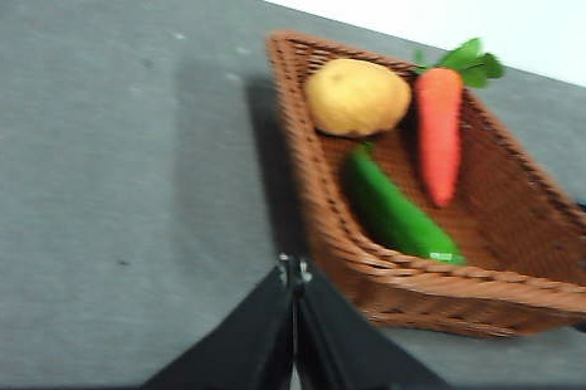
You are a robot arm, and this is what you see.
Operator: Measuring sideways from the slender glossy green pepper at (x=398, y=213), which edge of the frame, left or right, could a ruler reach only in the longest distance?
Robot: Left.
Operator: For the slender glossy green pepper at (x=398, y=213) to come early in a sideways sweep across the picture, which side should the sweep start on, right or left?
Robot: Right.
